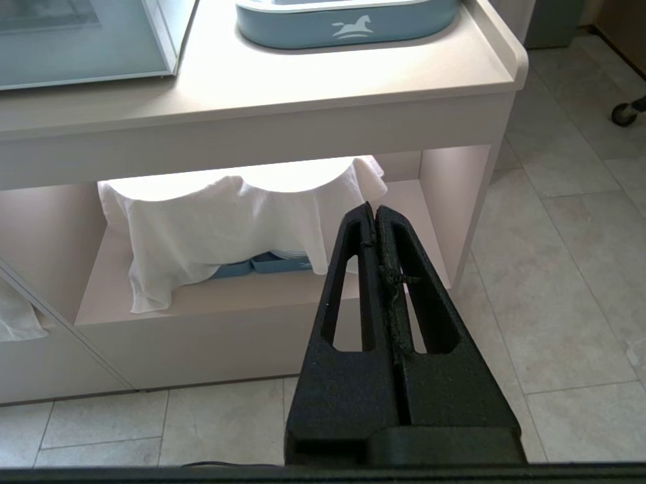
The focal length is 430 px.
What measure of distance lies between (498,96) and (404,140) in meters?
0.134

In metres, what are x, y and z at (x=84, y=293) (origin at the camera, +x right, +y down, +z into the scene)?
(-0.537, 0.116, 0.998)

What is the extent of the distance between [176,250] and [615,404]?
119.3 centimetres

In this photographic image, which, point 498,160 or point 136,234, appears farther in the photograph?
point 498,160

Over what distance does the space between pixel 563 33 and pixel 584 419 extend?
1981mm

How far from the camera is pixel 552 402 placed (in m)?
1.160

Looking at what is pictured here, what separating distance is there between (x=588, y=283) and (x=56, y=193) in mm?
1494

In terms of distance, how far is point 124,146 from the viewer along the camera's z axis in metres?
0.587

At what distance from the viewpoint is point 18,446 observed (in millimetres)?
1197

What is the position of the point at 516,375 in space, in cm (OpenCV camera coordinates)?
(54.6, 37.8, 121.3)

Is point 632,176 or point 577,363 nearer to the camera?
point 577,363

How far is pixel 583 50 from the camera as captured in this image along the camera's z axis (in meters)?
2.177

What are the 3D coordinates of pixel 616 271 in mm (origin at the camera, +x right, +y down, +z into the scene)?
(958, 96, 1390)

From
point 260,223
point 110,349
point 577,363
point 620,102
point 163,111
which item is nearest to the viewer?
point 163,111

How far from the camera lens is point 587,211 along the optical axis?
154.4 cm

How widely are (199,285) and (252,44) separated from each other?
54.2 centimetres

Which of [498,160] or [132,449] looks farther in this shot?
[498,160]

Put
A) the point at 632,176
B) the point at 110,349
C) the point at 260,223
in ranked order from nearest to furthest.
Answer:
1. the point at 260,223
2. the point at 110,349
3. the point at 632,176

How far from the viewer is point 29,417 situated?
124.3 cm

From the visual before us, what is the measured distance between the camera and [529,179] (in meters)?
1.658

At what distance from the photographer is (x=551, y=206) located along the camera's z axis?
156.8 centimetres

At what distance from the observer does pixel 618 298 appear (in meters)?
1.333

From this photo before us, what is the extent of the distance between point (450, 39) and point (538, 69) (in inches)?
70.52
